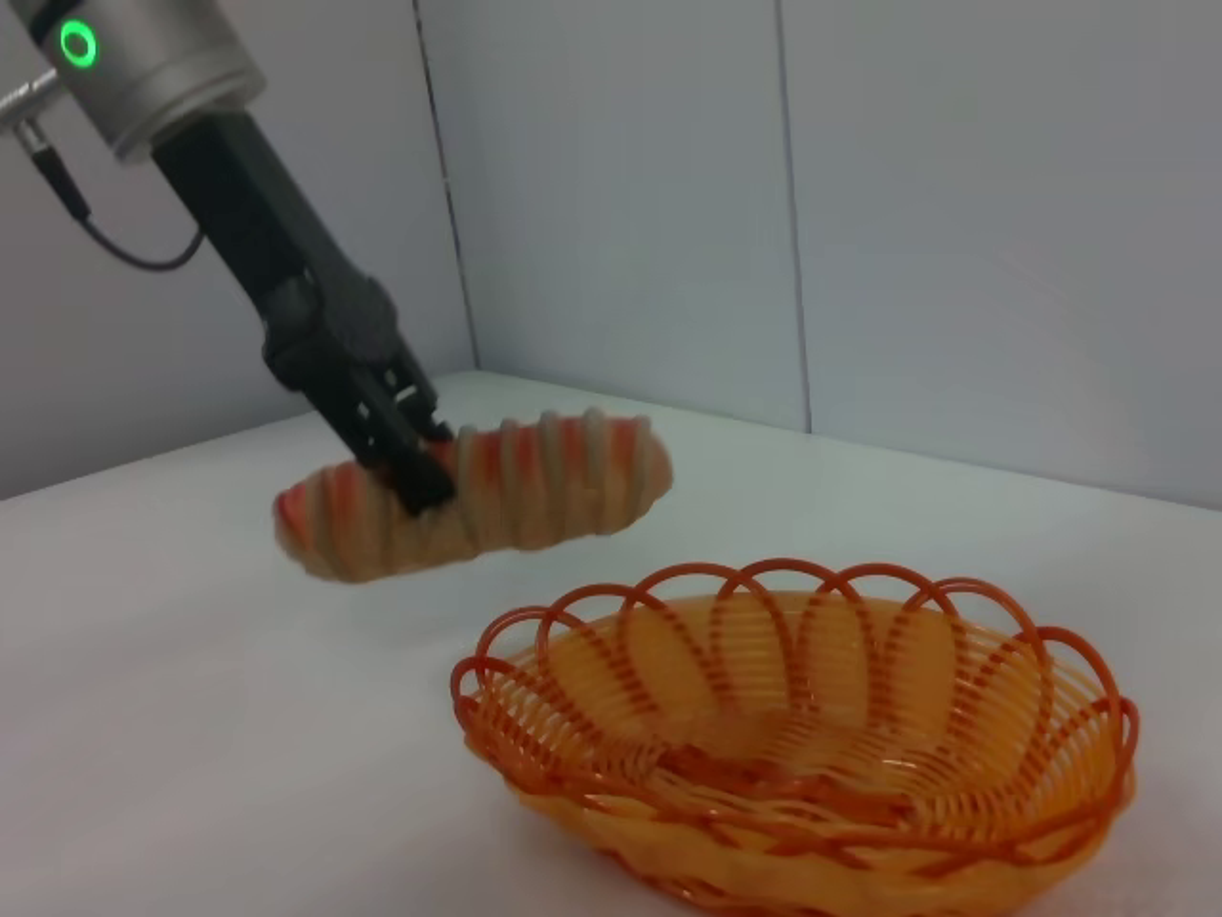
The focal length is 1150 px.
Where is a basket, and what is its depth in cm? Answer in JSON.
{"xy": [802, 736], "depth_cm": 36.5}
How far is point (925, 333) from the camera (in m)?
0.60
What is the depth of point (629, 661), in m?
0.38
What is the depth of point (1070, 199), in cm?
51.7
